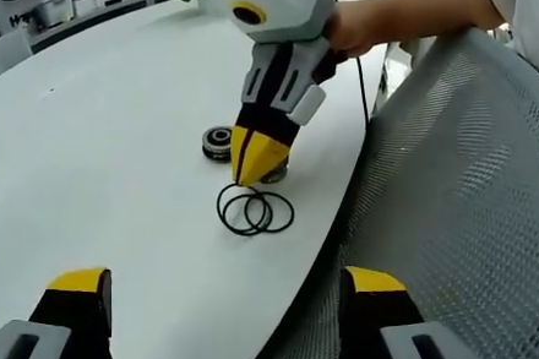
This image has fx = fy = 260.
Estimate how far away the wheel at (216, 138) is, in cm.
28.2
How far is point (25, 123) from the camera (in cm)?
37.9
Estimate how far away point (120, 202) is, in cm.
24.0
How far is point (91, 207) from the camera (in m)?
0.235
